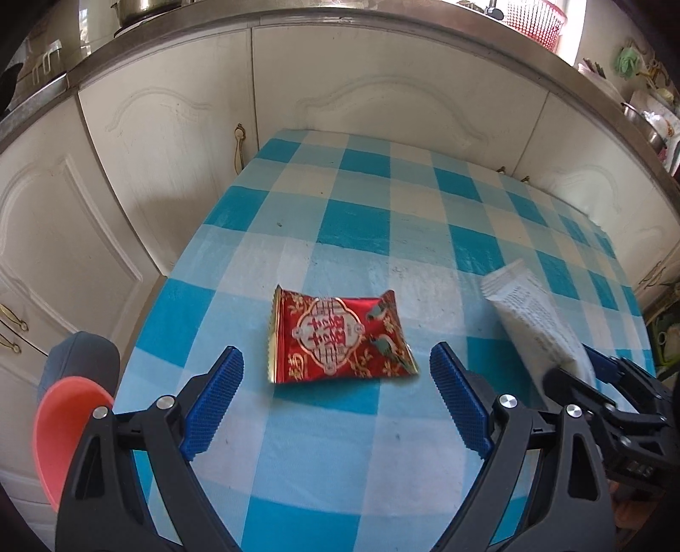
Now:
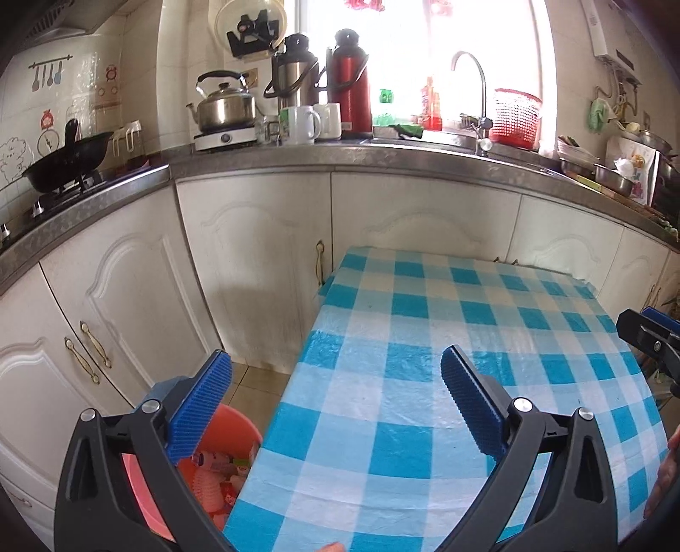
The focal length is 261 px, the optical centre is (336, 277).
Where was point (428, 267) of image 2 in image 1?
[398, 163]
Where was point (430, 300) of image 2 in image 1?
[395, 217]
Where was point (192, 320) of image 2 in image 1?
[113, 245]
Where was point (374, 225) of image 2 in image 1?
[316, 97]
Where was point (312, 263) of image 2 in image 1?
[232, 156]
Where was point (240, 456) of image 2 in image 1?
hidden
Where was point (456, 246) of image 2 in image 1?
[444, 139]
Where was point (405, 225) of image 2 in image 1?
[365, 98]
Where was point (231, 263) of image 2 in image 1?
[141, 170]
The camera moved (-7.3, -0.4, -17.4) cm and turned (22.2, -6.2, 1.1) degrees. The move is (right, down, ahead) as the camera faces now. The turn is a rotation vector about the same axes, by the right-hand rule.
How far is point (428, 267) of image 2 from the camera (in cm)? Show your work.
Match in image 1: (398, 163)
Lens distortion: too large to triangulate
Estimated depth ≈ 48.1 cm
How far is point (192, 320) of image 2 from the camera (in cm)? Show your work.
Match in image 1: (113, 245)
Lens distortion: too large to triangulate
Estimated depth ≈ 70.7 cm
